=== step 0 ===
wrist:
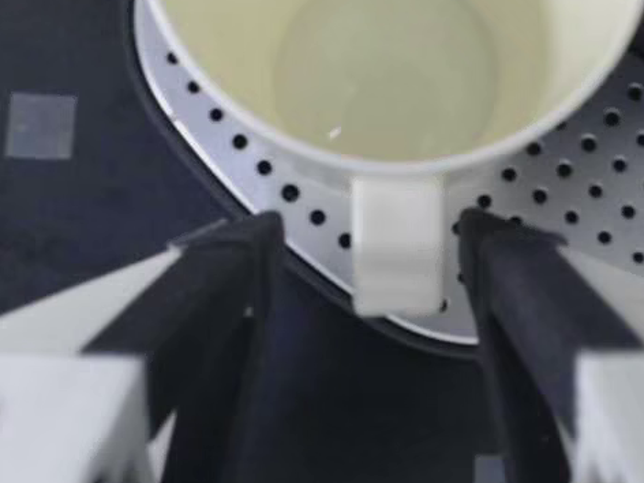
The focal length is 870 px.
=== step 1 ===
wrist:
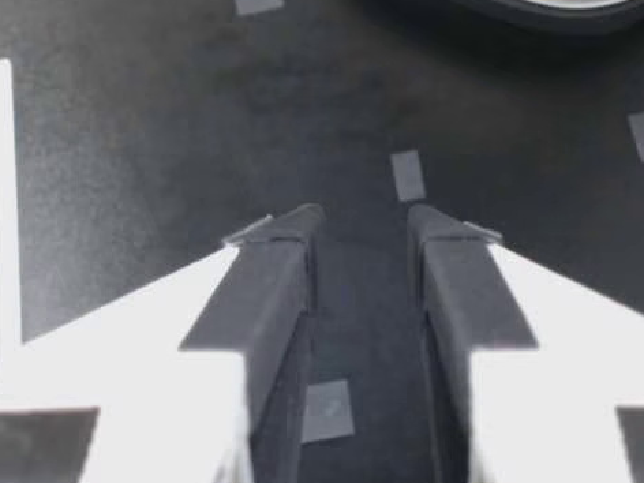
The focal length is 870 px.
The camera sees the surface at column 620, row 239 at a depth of 31 cm.
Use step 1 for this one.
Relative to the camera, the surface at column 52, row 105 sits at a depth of 35 cm.
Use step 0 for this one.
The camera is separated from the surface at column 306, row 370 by 24 cm.
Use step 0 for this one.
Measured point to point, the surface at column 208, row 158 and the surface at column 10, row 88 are 8 cm apart.
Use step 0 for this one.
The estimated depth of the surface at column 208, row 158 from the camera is 21 cm.
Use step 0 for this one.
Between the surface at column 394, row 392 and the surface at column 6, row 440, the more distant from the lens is the surface at column 394, row 392.
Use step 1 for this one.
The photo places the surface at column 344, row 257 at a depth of 32 cm.
